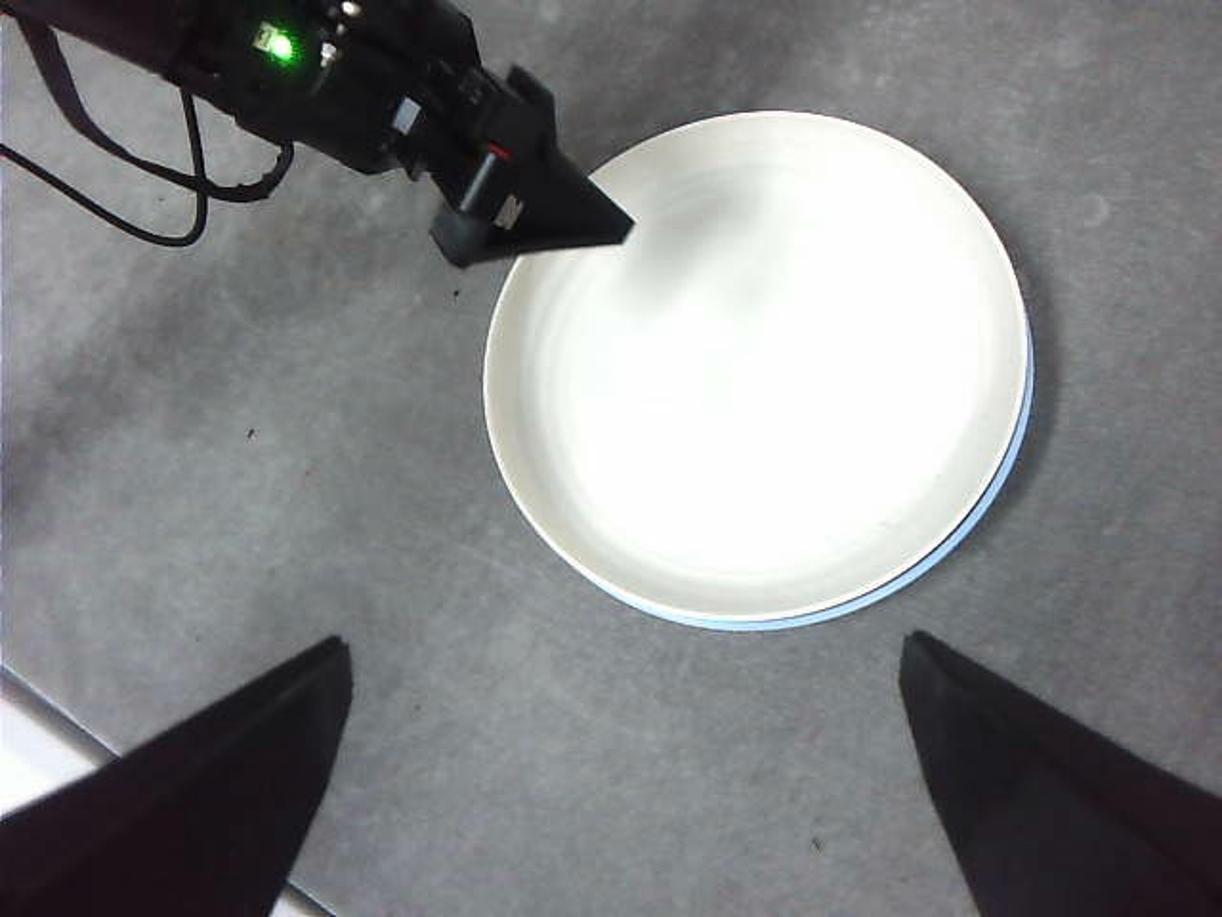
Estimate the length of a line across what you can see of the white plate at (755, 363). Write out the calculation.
True span: about 20.7 cm
Edges: (584, 575), (943, 171)
Span in the image = sqrt((943 - 584)^2 + (575 - 171)^2) = 540 px
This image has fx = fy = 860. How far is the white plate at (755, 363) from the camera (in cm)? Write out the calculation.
Depth = focal length * true span / span in the image = 860 * 20.7 / 540 = 33.0 cm
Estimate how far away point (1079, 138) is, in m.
0.351
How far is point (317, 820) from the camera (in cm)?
34.3
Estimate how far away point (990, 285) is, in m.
0.319
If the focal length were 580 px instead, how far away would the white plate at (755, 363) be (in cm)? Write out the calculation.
Depth = focal length * true span / span in the image = 580 * 20.7 / 540 = 22.2 cm
